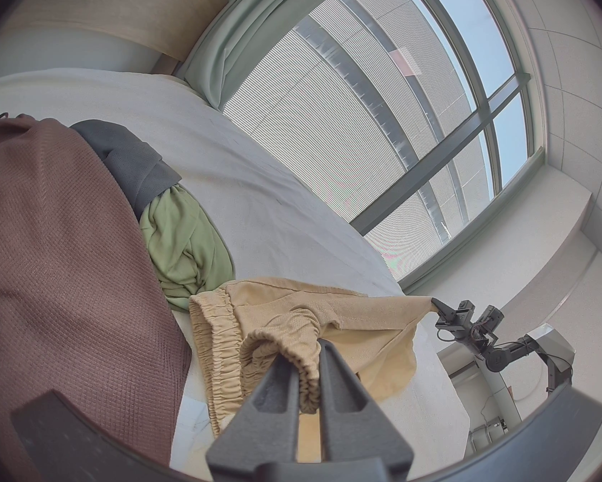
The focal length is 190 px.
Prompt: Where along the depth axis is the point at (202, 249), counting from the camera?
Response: ~6.6 in

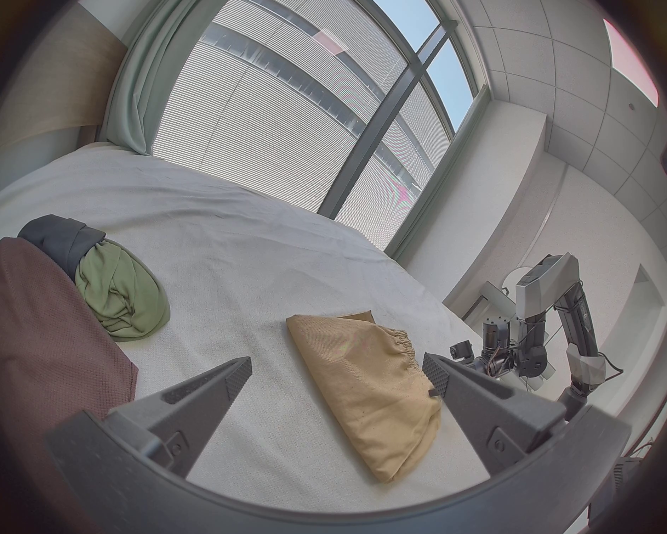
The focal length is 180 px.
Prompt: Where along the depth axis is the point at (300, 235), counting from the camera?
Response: ~27.3 in

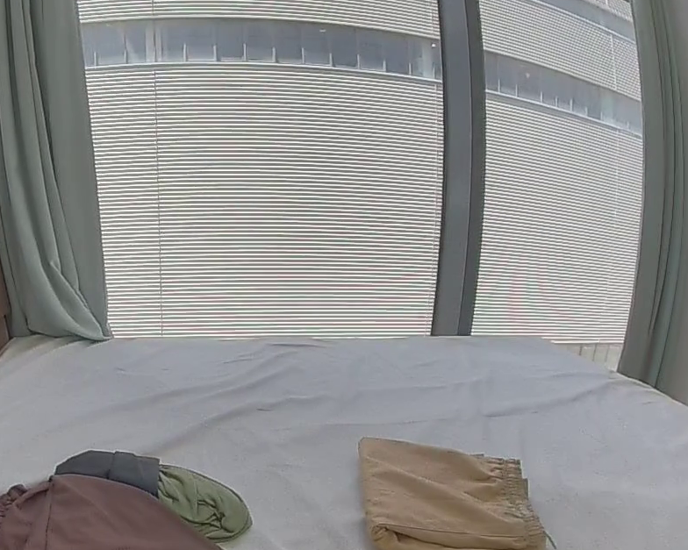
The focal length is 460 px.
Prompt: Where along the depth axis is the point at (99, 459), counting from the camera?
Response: ~19.8 in

